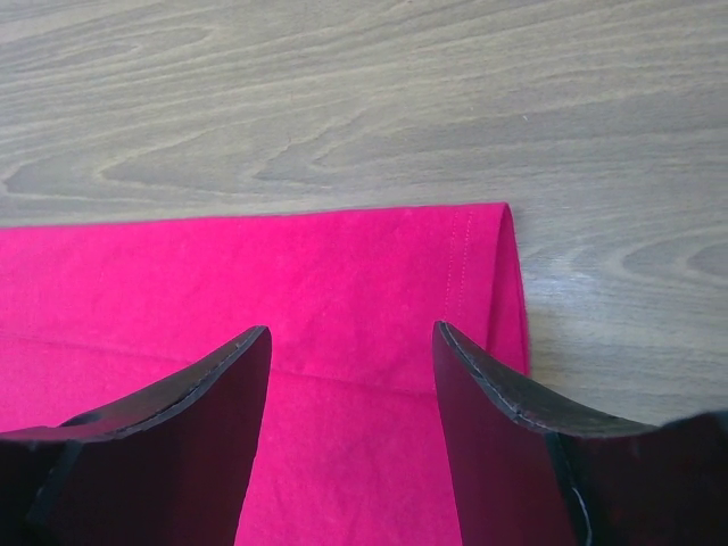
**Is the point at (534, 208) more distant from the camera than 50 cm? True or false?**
false

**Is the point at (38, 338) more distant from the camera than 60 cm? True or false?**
false

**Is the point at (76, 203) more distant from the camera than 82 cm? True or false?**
false

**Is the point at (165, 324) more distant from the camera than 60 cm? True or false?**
false

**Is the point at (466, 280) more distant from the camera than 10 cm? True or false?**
true

